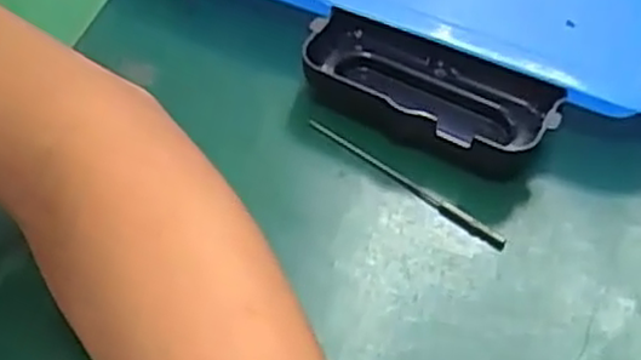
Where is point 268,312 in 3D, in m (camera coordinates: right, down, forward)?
(-0.015, 0.039, 0.243)

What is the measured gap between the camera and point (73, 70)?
0.28 metres

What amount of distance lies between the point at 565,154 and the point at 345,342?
135 millimetres

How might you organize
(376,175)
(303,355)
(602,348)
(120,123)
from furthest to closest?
1. (376,175)
2. (602,348)
3. (120,123)
4. (303,355)

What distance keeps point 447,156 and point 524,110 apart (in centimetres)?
4.5

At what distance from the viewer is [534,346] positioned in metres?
0.31

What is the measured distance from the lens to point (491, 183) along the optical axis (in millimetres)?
354

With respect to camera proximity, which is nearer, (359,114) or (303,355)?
(303,355)

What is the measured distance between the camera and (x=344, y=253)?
32.8 cm

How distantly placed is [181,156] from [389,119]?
0.380ft

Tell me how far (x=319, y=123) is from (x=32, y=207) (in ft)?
0.50

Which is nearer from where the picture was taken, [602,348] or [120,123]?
[120,123]

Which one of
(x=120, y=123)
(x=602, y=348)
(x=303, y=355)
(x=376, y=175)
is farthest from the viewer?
(x=376, y=175)

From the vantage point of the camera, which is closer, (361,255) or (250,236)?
(250,236)

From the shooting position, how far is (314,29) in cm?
37.3

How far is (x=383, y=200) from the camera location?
349 mm

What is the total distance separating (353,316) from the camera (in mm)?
314

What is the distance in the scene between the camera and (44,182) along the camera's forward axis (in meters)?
0.26

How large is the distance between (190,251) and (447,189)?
0.14m

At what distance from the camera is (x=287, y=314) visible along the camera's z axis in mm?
247

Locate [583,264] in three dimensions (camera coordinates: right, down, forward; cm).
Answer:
(10.2, 3.3, 32.9)

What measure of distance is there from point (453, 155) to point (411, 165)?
0.060 ft

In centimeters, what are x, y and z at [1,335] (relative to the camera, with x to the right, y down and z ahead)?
(-11.9, 5.8, 30.3)
